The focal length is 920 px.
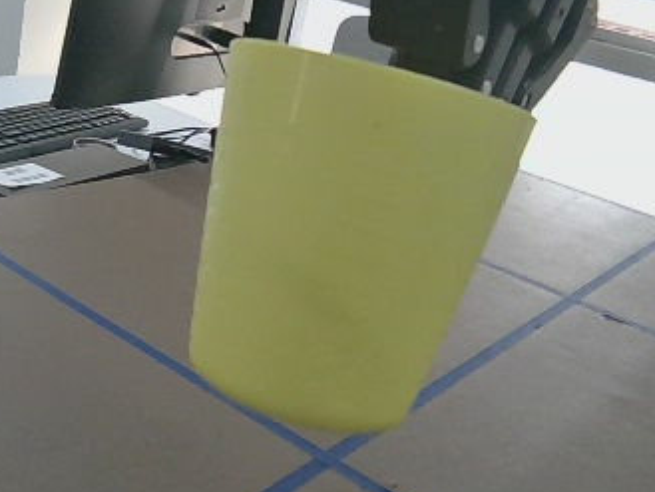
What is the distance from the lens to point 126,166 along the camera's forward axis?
103.0cm

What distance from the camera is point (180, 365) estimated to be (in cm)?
58.4

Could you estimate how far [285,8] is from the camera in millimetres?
1113

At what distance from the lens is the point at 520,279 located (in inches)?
34.15

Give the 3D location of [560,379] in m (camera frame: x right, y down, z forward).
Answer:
(0.167, 0.096, 0.692)

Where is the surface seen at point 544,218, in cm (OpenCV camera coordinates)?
(24.2, -3.2, 106.6)

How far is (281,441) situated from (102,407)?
0.341 ft

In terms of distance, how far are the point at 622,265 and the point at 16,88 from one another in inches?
38.82

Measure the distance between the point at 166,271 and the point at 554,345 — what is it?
0.309m

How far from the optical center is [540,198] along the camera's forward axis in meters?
1.144

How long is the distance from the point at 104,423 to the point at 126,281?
0.605 feet

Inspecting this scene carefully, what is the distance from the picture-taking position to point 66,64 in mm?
910

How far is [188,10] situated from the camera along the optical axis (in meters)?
1.060

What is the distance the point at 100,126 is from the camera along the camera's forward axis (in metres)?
1.309

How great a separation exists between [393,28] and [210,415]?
0.311 metres

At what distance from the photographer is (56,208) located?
0.775m

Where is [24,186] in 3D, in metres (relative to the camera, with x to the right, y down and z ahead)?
(-0.299, -0.059, 0.891)
